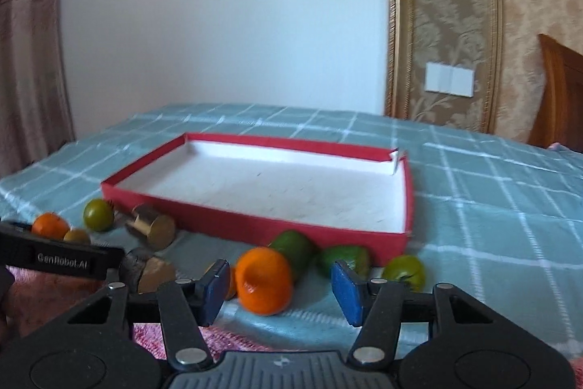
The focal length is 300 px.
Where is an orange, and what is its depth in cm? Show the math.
Position in the image: (264, 274)
Endpoints: (260, 247), (268, 315)
Span in pixels = sqrt((268 - 260)**2 + (315 - 247)**2) = 68 px
Actual span ~ 4.4 cm
Distance from the camera = focal length * actual span / span in pixels = 300 * 4.4 / 68 = 19.4 cm
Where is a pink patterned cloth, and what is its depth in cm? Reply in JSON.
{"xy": [37, 298], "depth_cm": 16.3}
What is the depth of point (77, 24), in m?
0.85
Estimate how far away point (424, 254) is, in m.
0.24
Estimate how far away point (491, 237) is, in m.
0.25
